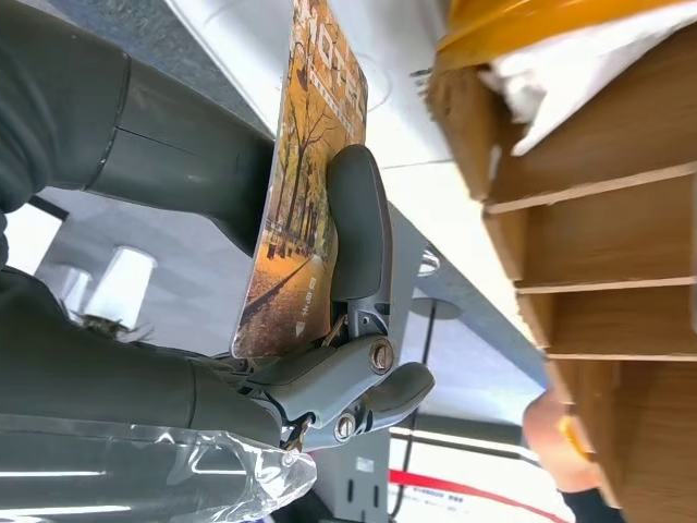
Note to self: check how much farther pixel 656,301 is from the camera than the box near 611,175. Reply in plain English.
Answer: 29 millimeters behind.
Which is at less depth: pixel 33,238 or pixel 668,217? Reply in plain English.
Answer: Pixel 668,217 is nearer.
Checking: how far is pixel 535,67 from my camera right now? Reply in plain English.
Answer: 102 millimeters, roughly.
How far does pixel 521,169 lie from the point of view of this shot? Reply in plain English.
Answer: Roughly 117 millimeters.
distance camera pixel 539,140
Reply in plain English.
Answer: Close to 114 millimeters.
